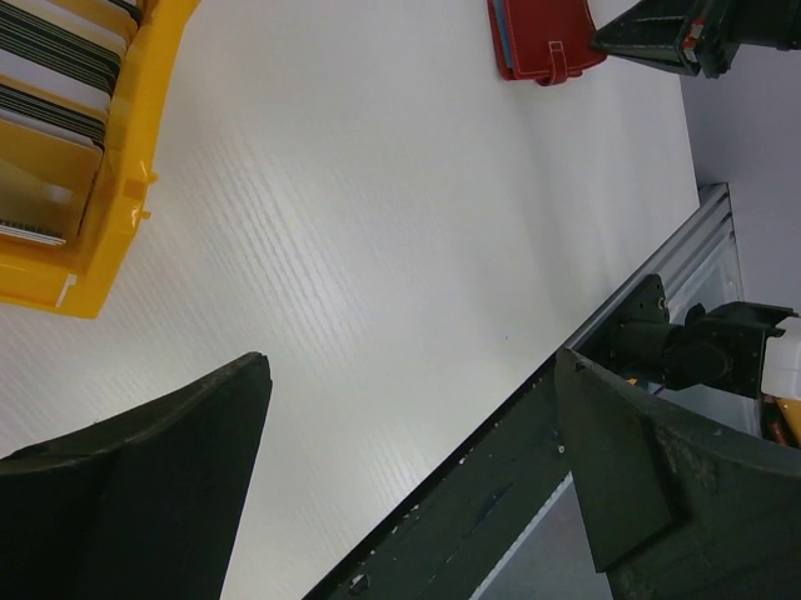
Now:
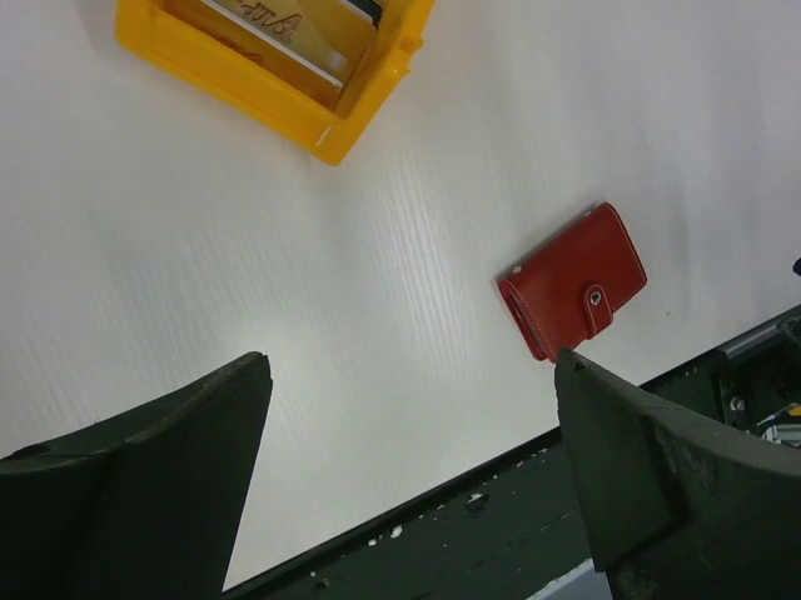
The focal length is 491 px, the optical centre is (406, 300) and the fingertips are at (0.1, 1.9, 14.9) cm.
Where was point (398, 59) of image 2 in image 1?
[128, 205]
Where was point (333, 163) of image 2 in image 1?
[90, 315]
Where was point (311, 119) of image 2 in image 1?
[38, 281]
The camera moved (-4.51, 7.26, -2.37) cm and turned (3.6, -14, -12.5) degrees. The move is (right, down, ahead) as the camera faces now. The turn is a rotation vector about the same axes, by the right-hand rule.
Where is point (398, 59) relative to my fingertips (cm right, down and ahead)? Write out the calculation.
In image 1: (128, 205)
Lens distortion: small
Corrected for the turn = (128, 205) rotated by (-3.6, 14, 12.5) degrees = (291, 204)
Parallax in y = 204 − 59 = 145 px
Pixels from centre = 204 − 300 = -96 px
Depth = (focal length × move down − pixels from centre × move ahead) ÷ parallax = (491 × 7.26 − (-96) × (-2.37)) ÷ 145 = (3564.66 − 227.52) ÷ 145 = 3337.14 ÷ 145 = 23.0 cm
Right of the camera = (x − centre x) × depth ÷ focal length = (398 − 406) × 23.0 ÷ 491 = -0.4 cm
Down from the camera = (y − centre y) × depth ÷ focal length = (59 − 300) × 23.0 ÷ 491 = -11.3 cm
From the fingertips = (right, down, depth) − fingertips = (-0.4, -11.3, 23.0) − (0.1, 1.9, 14.9) = (-0.5, -13.2, 8.1) cm
If I closed now, would that point be between the fingertips? no
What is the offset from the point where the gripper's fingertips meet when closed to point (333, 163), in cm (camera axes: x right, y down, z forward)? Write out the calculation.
In image 1: (90, 315)
Lens distortion: small
Corrected for the turn = (90, 315) rotated by (-3.6, 14, 12.5) degrees = (239, 293)
Parallax in y = 293 − 163 = 130 px
Pixels from centre = 293 − 300 = -7 px
Depth = (focal length × move down − pixels from centre × move ahead) ÷ parallax = (491 × 7.26 − (-7) × (-2.37)) ÷ 130 = (3564.66 − 16.59) ÷ 130 = 3548.07 ÷ 130 = 27.3 cm
Right of the camera = (x − centre x) × depth ÷ focal length = (333 − 406) × 27.3 ÷ 491 = -4.1 cm
Down from the camera = (y − centre y) × depth ÷ focal length = (163 − 300) × 27.3 ÷ 491 = -7.6 cm
From the fingertips = (right, down, depth) − fingertips = (-4.1, -7.6, 27.3) − (0.1, 1.9, 14.9) = (-4.2, -9.5, 12.4) cm
If I closed now, would that point be between the fingertips? no
